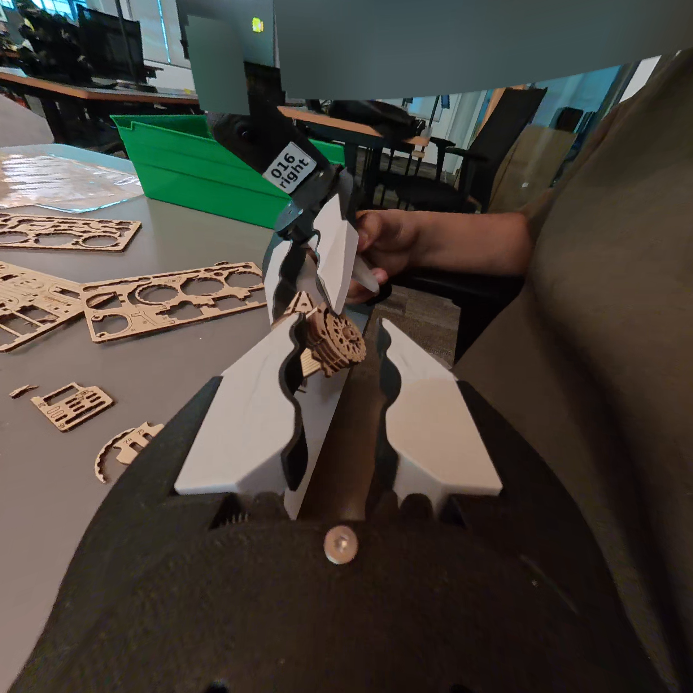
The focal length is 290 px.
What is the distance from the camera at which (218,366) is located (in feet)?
0.743

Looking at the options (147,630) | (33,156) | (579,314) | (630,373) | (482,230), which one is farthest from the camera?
(33,156)

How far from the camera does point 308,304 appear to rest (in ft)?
0.572

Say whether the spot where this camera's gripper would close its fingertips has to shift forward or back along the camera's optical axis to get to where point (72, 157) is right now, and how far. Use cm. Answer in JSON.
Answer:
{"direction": "forward", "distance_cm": 40.7}

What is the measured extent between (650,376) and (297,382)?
0.426 feet

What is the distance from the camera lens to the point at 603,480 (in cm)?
12.3

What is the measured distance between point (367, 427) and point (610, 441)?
13.1 cm

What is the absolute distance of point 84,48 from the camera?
2.057m

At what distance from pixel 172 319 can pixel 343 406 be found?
0.166 m

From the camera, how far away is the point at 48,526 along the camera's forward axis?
13.7 centimetres

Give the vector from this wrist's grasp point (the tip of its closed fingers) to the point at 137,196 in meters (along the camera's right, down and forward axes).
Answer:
(-0.335, -0.227, 0.314)

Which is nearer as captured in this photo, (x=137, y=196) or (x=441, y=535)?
(x=441, y=535)

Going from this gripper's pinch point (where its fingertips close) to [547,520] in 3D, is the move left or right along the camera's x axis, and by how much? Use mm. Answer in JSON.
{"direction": "right", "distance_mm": 40}

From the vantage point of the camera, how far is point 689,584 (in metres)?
0.086

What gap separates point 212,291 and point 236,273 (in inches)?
1.68

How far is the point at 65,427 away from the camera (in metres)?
0.170

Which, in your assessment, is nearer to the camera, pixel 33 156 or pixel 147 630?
pixel 147 630

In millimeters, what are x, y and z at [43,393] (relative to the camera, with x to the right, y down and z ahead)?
(-195, 30, 187)

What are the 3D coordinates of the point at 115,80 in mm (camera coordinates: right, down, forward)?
(-1577, -1816, 1986)

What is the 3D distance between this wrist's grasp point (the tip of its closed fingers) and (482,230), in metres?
0.260

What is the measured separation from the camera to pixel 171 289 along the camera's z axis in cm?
29.1

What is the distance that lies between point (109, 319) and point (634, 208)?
0.366 m

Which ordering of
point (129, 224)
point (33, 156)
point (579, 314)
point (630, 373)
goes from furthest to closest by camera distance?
1. point (33, 156)
2. point (129, 224)
3. point (579, 314)
4. point (630, 373)

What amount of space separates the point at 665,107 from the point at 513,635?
254mm

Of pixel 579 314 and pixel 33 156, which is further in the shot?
pixel 33 156

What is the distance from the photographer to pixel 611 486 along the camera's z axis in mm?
119

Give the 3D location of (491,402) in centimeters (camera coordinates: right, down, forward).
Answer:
(9.9, 3.8, 19.9)
